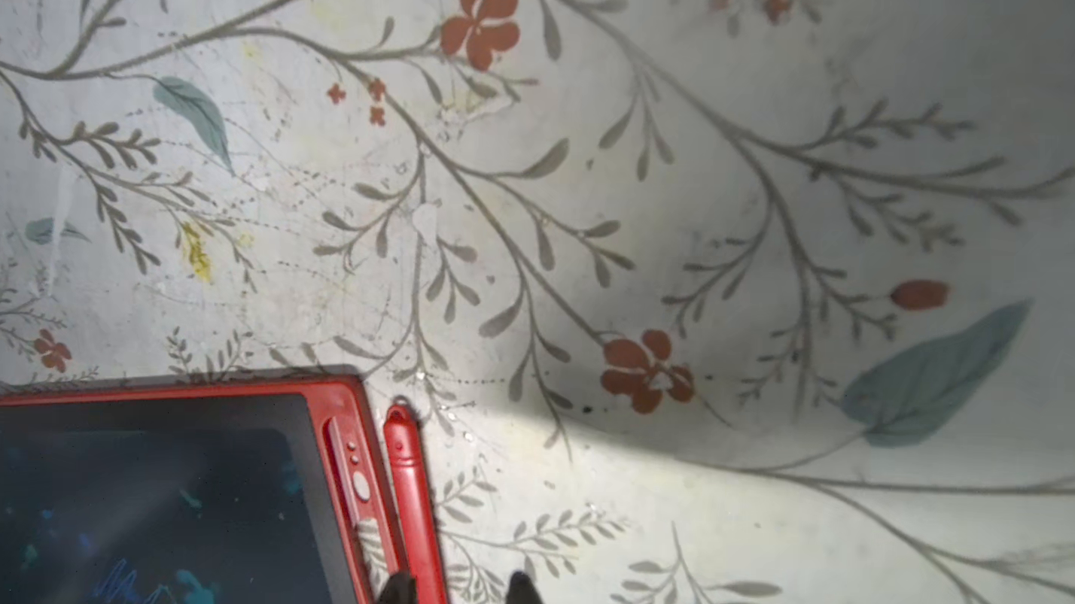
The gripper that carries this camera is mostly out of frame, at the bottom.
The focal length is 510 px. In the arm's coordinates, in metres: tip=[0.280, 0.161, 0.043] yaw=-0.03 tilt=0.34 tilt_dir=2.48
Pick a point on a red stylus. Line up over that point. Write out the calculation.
Red stylus: pixel (403, 432)
Where the gripper would land: (505, 490)
Gap right in the picture ≈ -0.026 m
Gap up in the picture ≈ 0.012 m
Picture right, in the arm's axes = (cos(yaw), sin(yaw)) = (cos(-0.03), sin(-0.03)) = (1.000, -0.030)
Picture up, in the arm's axes = (-sin(yaw), cos(yaw)) = (0.030, 1.000)
Move = gap right × picture right + gap up × picture up = -0.026 × (1.000, -0.030) + 0.012 × (0.030, 1.000) = (-0.026, 0.013) m
New position = tip + move = (0.280, 0.161) + (-0.026, 0.013) = (0.254, 0.174) m
Length of the move = √((-0.026)² + 0.013²) = 0.029 m
Lined up before moving (within 0.02 m)? 0.029 ≥ 0.02, so no
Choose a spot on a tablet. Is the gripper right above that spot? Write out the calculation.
Tablet: pixel (136, 526)
Where the gripper would land: (505, 490)
Gap right in the picture ≈ -0.123 m
Gap up in the picture ≈ -0.036 m
Picture right, in the arm's axes = (cos(yaw), sin(yaw)) = (cos(-0.03), sin(-0.03)) = (1.000, -0.030)
Picture up, in the arm's axes = (-sin(yaw), cos(yaw)) = (0.030, 1.000)
Move = gap right × picture right + gap up × picture up = -0.123 × (1.000, -0.030) + (-0.036) × (0.030, 1.000) = (-0.124, -0.032) m
New position = tip + move = (0.280, 0.161) + (-0.124, -0.032) = (0.156, 0.129) m
Length of the move = √((-0.124)² + (-0.032)²) = 0.128 m
Lined up (within 0.02 m)? 0.128 ≥ 0.02, so no
